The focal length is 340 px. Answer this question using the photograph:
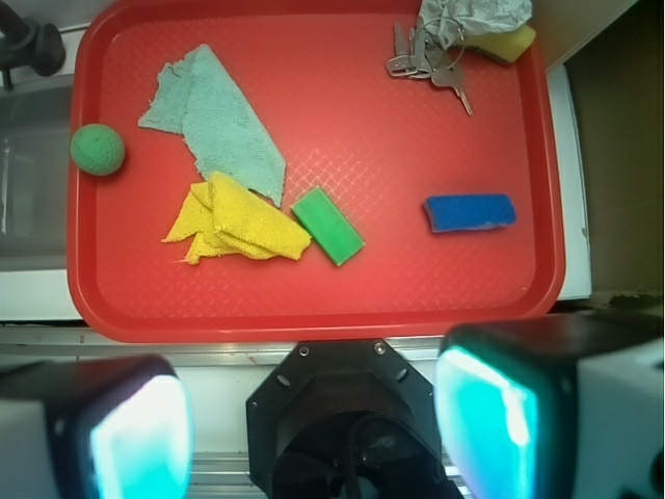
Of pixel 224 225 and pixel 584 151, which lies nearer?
pixel 224 225

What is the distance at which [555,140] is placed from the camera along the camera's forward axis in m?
0.280

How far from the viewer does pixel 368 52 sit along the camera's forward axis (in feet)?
0.952

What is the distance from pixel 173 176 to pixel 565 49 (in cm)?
34.2

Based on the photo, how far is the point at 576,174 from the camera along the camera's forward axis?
293 millimetres

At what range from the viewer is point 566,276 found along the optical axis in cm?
28.9

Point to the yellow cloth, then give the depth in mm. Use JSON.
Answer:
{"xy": [234, 222], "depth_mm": 239}

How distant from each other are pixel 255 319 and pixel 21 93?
30.4cm

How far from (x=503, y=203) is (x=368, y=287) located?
133 millimetres

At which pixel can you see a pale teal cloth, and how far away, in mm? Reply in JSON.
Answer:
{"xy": [212, 115], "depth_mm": 277}

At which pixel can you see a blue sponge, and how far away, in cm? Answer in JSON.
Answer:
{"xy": [470, 212], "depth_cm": 27.7}

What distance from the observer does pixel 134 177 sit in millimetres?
278

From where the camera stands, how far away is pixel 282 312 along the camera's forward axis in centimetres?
27.7

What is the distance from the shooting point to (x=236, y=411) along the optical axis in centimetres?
27.2

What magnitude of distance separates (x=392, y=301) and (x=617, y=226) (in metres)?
0.200

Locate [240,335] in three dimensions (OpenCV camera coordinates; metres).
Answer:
(-0.058, 0.062, 0.264)

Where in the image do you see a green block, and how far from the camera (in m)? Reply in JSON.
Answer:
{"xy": [327, 224], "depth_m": 0.267}

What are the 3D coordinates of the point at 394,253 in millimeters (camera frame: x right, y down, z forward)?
(65, -1, 282)

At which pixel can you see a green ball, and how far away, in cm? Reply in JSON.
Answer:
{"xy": [98, 149], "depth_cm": 24.3}

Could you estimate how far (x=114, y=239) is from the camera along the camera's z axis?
0.904 ft

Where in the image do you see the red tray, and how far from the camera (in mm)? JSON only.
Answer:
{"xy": [312, 311], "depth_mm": 278}
